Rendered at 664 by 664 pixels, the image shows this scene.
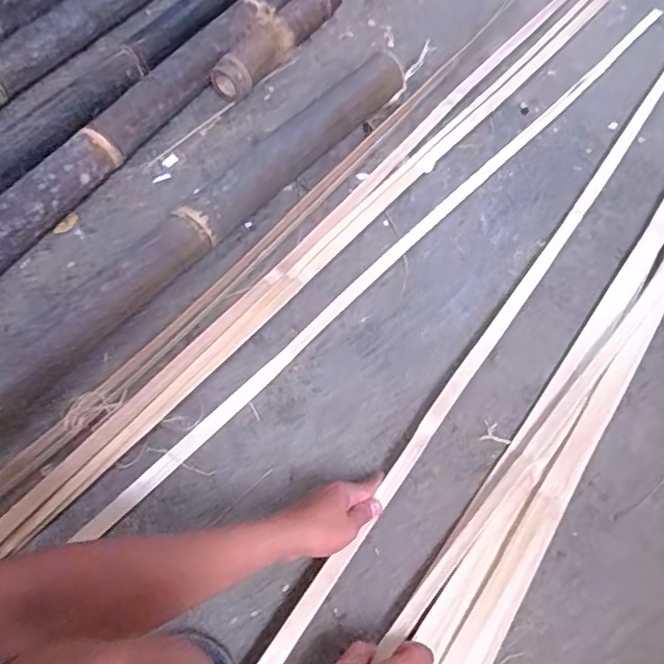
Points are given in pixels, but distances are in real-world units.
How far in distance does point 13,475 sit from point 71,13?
2.792ft

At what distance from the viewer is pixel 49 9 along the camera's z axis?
1.074 metres

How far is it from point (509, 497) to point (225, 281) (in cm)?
48.2

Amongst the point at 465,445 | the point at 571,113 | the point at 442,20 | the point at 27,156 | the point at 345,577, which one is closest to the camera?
the point at 345,577

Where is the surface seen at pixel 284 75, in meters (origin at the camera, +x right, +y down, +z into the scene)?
(-0.089, -0.480, 1.082)

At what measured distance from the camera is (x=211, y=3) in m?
1.111

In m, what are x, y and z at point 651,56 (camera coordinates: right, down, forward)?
(0.623, -0.534, 1.115)

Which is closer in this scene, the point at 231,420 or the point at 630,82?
the point at 231,420

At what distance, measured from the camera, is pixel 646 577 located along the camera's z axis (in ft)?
2.058

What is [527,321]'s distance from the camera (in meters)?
0.812

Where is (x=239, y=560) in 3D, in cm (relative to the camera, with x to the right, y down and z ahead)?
(-8.4, 20.7, 50.0)

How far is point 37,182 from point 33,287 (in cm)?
15.5

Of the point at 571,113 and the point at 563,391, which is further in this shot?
the point at 571,113

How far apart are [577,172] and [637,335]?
13.46 inches

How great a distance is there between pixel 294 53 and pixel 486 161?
0.420 metres

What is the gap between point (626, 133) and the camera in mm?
1011

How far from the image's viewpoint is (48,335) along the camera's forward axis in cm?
71.3

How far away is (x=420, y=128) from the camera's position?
1010 mm

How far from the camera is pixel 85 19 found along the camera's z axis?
1069 mm

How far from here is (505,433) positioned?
0.717 metres

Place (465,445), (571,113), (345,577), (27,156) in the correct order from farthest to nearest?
(571,113)
(27,156)
(465,445)
(345,577)

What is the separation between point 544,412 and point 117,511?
54.5 centimetres

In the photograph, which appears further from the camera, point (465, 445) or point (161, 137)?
point (161, 137)
